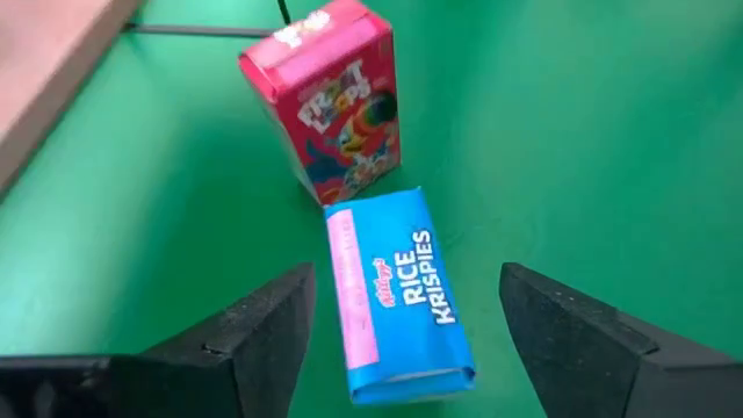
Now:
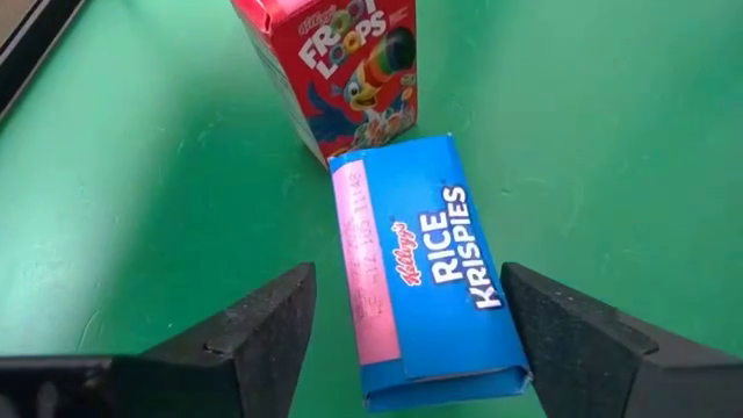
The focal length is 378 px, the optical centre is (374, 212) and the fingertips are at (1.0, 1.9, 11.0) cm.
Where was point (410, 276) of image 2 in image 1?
[386, 299]
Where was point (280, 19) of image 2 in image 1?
[283, 90]
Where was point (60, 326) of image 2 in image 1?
[68, 346]
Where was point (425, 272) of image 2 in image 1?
[398, 296]
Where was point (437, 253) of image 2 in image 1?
[407, 282]
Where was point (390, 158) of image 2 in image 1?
[373, 209]
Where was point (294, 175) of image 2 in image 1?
[292, 209]
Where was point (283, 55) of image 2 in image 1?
[286, 117]
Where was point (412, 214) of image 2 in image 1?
[389, 252]
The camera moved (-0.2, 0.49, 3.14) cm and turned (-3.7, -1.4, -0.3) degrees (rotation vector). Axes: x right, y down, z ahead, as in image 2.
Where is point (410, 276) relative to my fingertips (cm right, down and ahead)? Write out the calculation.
Match in image 1: (386, 299)
Lens distortion: small
With the camera's turn undone = (386, 299) rotated by (3.7, 1.4, 0.3) degrees = (395, 274)
Disparity in x = 395 - 410 = -15 px
Pixels from centre = 395 - 374 = 21 px
Depth = (focal length · move right - pixels from centre · move ahead) / disparity = (378 · (-0.2) - 21 · 3.14) / (-15) = (-75.6 - 65.94) / (-15) = -141.54 / (-15) = 9.4 cm
Right of the camera = (x - centre x) · depth / focal length = (410 - 374) · 9.4 / 378 = 0.9 cm
Down from the camera = (y - centre y) · depth / focal length = (276 - 212) · 9.4 / 378 = 1.6 cm
Offset = (right, down, depth) - fingertips = (0.9, 1.6, 9.4) - (1.0, 1.9, 11.0) = (-0.1, -0.3, -1.6) cm
Between the fingers? yes
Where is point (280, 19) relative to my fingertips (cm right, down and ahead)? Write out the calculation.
Match in image 1: (283, 90)
Lens distortion: small
With the camera's turn undone = (283, 90) rotated by (3.7, 1.4, 0.3) degrees = (291, 63)
Disparity in y = 63 - 19 = 44 px
Pixels from centre = 63 - 212 = -149 px
Depth = (focal length · move down - pixels from centre · move ahead) / disparity = (378 · 0.49 - (-149) · 3.14) / 44 = (185.22 - (-467.86)) / 44 = 653.08 / 44 = 14.8 cm
Right of the camera = (x - centre x) · depth / focal length = (280 - 374) · 14.8 / 378 = -3.7 cm
Down from the camera = (y - centre y) · depth / focal length = (19 - 212) · 14.8 / 378 = -7.6 cm
Offset = (right, down, depth) - fingertips = (-3.7, -7.6, 14.8) - (1.0, 1.9, 11.0) = (-4.7, -9.5, 3.8) cm
Between the fingers? no
